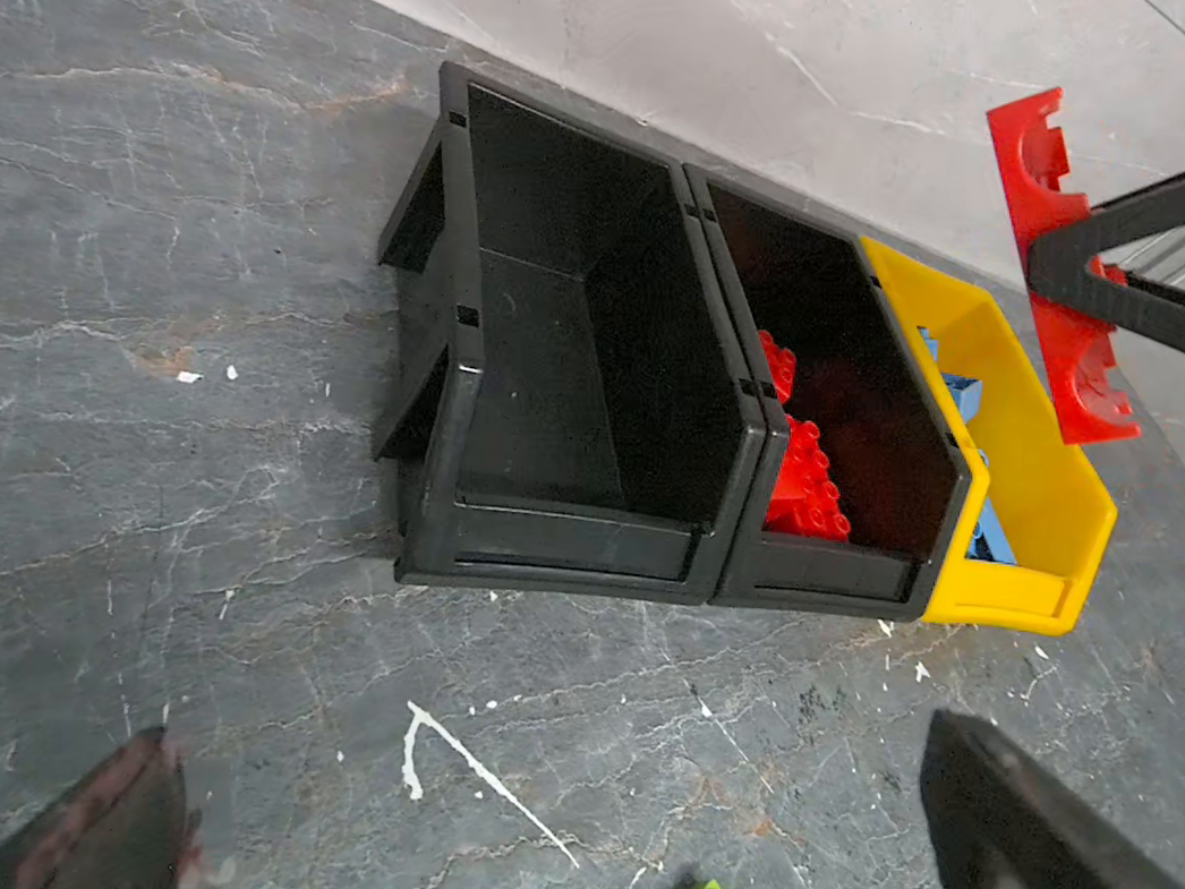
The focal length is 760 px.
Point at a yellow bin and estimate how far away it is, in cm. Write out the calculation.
Location: (1046, 488)
Edges: (974, 285), (1030, 630)
Size in the image = sqrt((1030 - 974)^2 + (630 - 285)^2) = 350 px
Real size: about 18.6 cm
Distance from the camera = focal length * real size / size in the image = 760 * 18.6 / 350 = 40.4 cm
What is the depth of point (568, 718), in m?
0.261
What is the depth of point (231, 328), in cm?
28.0
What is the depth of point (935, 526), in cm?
33.3
